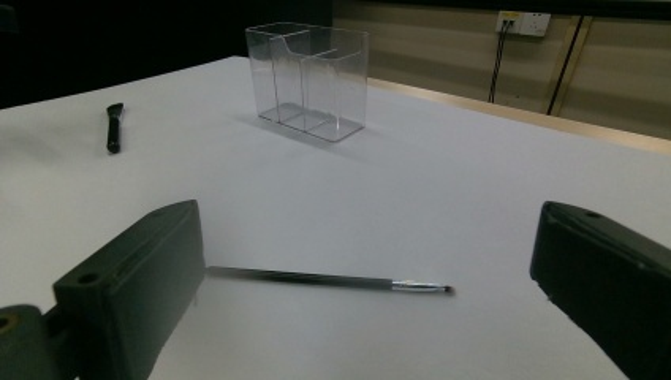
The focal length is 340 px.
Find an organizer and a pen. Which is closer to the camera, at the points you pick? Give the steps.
Organizer: pixel (309, 59), depth ≈ 32.7 cm
Pen: pixel (380, 284), depth ≈ 20.2 cm
Depths: 20.2 < 32.7
Closer to the camera: pen
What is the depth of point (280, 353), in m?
0.170
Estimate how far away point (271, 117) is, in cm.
40.7
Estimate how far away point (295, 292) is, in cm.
20.2
